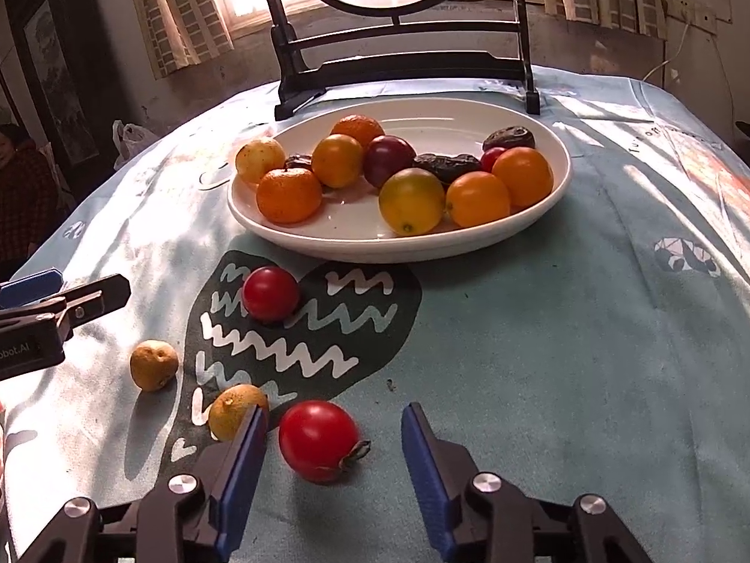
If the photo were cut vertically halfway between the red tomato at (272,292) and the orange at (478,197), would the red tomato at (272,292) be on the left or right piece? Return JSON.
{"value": "left"}
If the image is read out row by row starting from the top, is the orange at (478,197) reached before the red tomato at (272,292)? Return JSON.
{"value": "yes"}
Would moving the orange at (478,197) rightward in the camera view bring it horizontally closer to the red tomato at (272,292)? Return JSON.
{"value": "no"}
